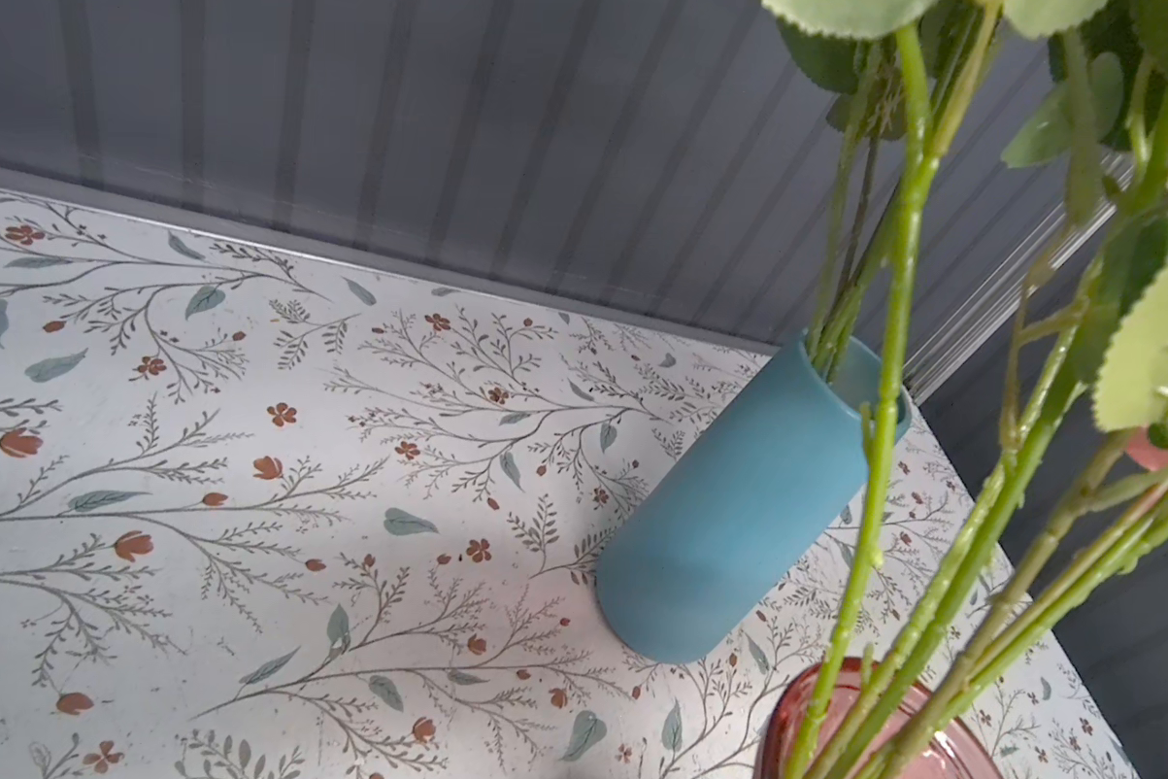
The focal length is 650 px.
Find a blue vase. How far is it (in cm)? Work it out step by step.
Location: (733, 513)
Endpoints: (691, 444), (806, 551)
Size in the image = √((806 - 691)² + (551 - 444)²) = 157 px
Actual size ≈ 8.2 cm
Distance from the camera = focal length × actual size / size in the image = 650 × 8.2 / 157 = 33.9 cm
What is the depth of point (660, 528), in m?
0.380
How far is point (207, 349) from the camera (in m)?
0.404
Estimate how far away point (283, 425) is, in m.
0.400
